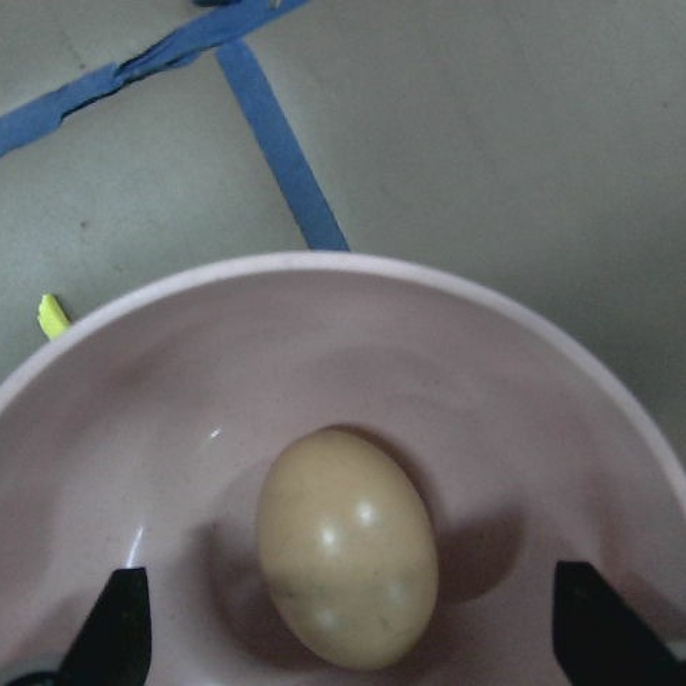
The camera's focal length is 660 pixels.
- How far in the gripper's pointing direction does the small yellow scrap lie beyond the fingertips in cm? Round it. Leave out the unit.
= 3
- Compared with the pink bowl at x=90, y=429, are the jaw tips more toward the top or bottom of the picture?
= bottom
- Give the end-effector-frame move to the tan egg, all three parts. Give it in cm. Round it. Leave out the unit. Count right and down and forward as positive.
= 0, -1, -1
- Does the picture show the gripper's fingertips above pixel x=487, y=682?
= yes
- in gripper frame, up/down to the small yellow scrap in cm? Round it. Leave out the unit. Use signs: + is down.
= -6
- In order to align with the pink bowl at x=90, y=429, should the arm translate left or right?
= left
